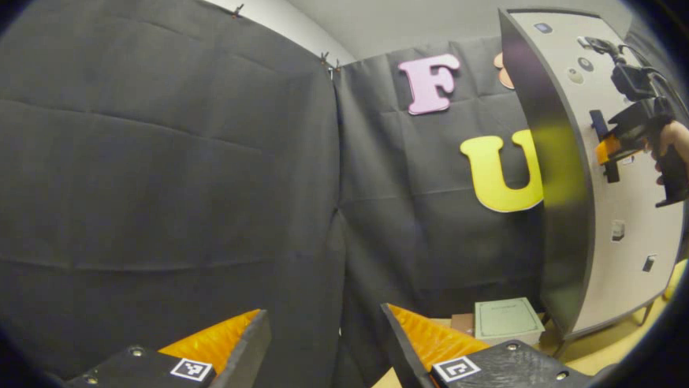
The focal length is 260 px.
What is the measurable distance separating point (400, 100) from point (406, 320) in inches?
43.32

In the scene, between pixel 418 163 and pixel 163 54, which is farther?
pixel 418 163

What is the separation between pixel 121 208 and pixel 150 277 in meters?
0.183

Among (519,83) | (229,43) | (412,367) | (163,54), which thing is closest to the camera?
(412,367)

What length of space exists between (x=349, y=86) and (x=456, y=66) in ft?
1.801

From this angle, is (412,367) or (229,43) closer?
(412,367)

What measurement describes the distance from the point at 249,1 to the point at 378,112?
1.296 metres

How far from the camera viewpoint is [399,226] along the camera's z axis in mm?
955

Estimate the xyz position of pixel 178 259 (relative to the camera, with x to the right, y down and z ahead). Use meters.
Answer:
(-0.378, 0.177, 0.472)

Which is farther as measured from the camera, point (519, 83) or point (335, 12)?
point (335, 12)

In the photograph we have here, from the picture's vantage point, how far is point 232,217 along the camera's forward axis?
24.56 inches

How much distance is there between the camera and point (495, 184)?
80.5 cm

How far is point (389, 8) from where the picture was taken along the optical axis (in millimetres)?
1665

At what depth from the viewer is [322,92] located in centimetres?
112.8

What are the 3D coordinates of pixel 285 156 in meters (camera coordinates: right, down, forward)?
(-0.202, -0.146, 0.842)

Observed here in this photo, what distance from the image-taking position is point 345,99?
115.0cm

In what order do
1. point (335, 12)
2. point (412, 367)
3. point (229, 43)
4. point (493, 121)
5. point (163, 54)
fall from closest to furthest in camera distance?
1. point (412, 367)
2. point (163, 54)
3. point (229, 43)
4. point (493, 121)
5. point (335, 12)

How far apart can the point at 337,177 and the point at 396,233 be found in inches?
14.41

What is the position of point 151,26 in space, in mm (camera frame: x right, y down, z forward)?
(-562, -568, 412)

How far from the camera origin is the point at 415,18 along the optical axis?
1.770 metres

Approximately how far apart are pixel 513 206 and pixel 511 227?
0.085 meters

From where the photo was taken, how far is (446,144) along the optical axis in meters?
0.932

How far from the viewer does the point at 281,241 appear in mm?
754
